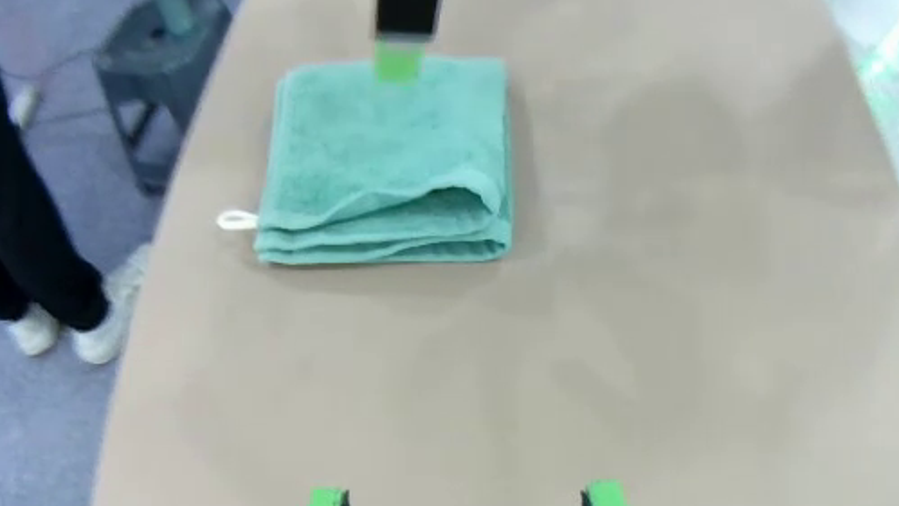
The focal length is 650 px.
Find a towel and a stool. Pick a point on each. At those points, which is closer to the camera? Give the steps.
Towel: pixel (386, 170), depth: about 44.2 cm
Stool: pixel (150, 69), depth: about 114.2 cm
Depths: 44.2 < 114.2
Answer: towel
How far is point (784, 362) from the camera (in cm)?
40.1
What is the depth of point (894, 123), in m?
0.69
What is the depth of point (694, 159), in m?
0.47
